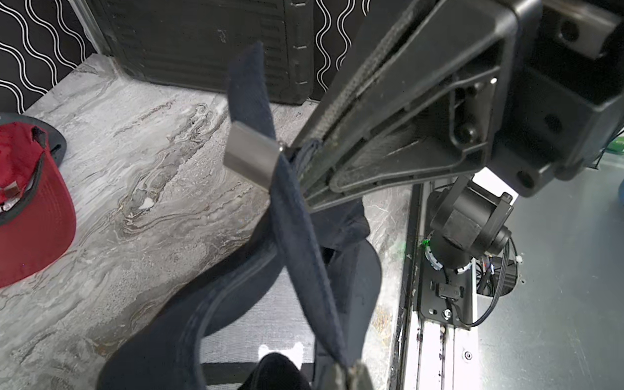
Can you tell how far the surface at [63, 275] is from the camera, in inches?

18.8

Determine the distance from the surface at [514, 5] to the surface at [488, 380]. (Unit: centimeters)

42.0

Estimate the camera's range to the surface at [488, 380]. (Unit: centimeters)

38.3

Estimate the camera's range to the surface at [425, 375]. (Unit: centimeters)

39.1

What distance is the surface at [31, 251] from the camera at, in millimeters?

478

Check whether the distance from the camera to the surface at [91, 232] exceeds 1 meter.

No

